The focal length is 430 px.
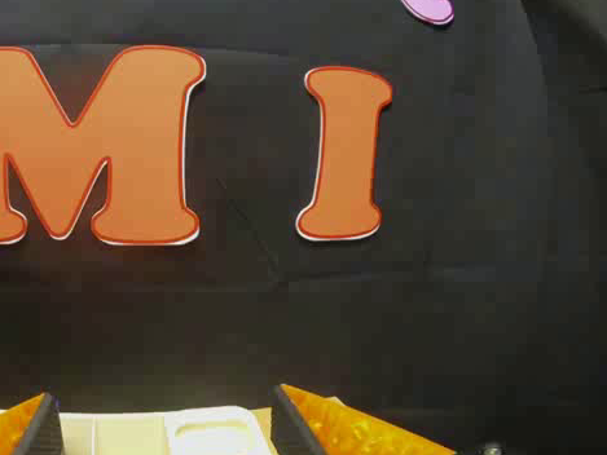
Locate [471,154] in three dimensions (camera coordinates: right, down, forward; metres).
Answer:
(0.342, -0.151, 0.761)

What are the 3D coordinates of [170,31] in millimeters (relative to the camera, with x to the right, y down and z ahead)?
(-155, -298, 477)

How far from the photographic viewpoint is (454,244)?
0.785 meters

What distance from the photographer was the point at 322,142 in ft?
1.993

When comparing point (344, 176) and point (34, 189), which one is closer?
point (34, 189)

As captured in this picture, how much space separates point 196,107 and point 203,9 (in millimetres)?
164

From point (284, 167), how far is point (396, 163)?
20.8 cm

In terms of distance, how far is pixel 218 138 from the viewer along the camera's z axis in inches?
21.20

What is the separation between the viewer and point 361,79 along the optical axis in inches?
24.18

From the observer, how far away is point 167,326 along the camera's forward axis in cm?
59.1

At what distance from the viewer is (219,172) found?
21.71 inches

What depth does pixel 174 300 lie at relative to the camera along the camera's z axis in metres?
0.580

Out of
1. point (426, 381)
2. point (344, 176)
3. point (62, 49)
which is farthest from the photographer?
point (426, 381)

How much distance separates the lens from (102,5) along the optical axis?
43.1 cm

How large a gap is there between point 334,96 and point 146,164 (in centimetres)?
30.1

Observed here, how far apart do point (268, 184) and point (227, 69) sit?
0.190m

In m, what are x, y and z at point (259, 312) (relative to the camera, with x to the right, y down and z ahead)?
(-0.064, 0.151, 0.644)

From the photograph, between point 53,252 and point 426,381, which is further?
point 426,381

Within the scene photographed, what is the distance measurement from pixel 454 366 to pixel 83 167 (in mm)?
903

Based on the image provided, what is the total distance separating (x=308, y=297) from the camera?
671 mm

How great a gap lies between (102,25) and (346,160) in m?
0.411

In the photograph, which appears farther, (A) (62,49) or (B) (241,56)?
(B) (241,56)

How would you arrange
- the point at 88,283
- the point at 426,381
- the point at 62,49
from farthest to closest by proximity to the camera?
1. the point at 426,381
2. the point at 88,283
3. the point at 62,49
